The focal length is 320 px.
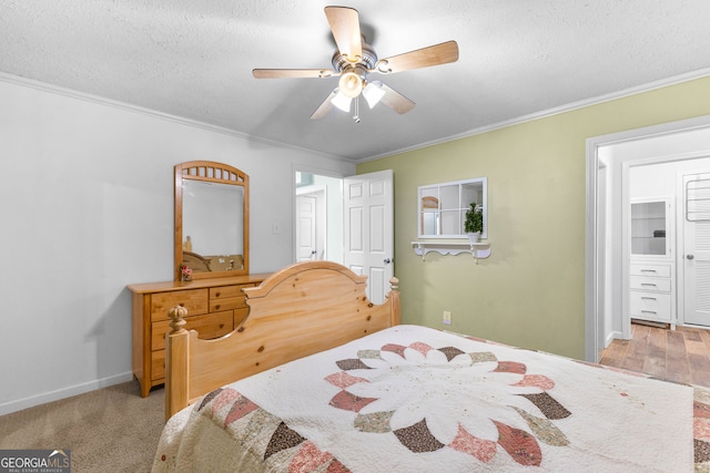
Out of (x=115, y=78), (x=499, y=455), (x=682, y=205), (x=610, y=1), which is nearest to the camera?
(x=499, y=455)

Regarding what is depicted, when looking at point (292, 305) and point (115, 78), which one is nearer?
point (292, 305)

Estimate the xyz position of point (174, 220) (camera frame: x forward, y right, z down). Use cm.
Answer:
(287, -162, -14)

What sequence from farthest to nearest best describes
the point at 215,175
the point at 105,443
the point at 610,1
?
the point at 215,175 > the point at 105,443 > the point at 610,1

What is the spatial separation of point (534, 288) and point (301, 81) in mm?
2564

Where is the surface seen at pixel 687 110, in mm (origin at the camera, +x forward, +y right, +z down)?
(2158, 2239, -852)

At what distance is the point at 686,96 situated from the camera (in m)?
2.16

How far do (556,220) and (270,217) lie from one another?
2.77m

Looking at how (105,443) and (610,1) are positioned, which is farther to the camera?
(105,443)

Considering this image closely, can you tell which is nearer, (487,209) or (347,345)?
(347,345)

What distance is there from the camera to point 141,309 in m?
2.37

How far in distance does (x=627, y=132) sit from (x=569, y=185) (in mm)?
509

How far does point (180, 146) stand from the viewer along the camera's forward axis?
2920 mm

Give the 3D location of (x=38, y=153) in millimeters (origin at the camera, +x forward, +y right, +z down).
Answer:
(2270, -2245, -590)

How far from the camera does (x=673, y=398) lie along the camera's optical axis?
111 cm

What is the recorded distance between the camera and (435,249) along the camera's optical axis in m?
3.54

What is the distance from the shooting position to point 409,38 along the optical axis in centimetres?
174

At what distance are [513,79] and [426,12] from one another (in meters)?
0.98

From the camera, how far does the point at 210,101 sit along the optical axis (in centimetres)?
255

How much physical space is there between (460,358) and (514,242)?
184 cm

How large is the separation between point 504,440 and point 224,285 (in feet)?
7.95

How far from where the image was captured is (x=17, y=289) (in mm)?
2188

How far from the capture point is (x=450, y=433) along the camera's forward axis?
0.91 meters
